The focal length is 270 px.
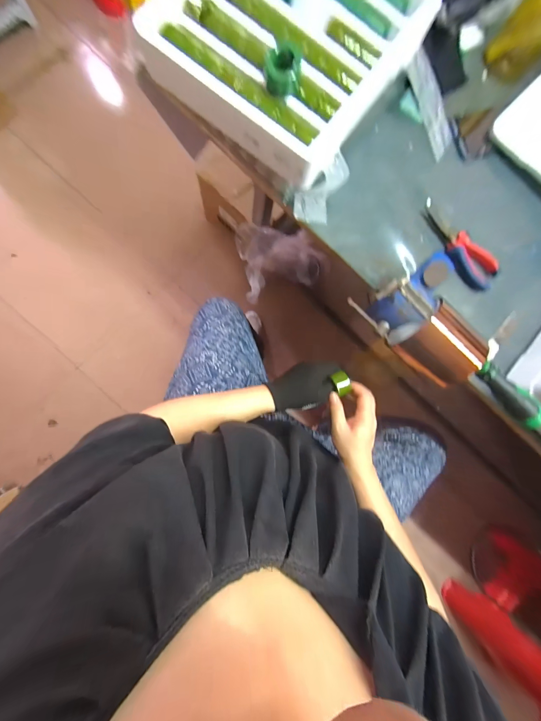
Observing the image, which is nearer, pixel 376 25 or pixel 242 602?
pixel 242 602

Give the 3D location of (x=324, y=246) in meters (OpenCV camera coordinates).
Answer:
(0.086, -0.180, 0.429)

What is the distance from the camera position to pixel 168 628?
141 millimetres

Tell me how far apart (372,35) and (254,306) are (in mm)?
795

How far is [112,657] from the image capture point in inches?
4.72

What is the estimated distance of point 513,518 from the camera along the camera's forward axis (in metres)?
0.94

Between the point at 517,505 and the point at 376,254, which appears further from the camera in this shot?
the point at 517,505

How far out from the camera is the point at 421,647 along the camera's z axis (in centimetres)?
20.1

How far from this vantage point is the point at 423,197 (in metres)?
0.45

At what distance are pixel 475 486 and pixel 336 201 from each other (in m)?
1.17

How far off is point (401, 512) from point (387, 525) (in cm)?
15.7

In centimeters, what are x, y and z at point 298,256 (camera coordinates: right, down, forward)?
(9.4, -34.5, 90.0)

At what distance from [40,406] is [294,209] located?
3.791ft

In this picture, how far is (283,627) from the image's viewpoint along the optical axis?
176 mm

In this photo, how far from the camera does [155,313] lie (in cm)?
107.7

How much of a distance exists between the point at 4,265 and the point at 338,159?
1.25 meters

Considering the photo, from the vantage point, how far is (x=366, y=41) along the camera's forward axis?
338 mm

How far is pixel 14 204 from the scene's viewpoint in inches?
40.20

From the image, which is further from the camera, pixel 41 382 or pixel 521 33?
pixel 41 382

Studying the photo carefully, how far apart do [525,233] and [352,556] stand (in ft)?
1.86

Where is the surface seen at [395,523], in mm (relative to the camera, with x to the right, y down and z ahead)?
(190, 248, 412)

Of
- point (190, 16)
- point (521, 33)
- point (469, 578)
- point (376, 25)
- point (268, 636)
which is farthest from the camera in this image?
point (469, 578)

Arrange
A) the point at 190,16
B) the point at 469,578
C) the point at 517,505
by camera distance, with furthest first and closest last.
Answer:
the point at 469,578 > the point at 517,505 > the point at 190,16
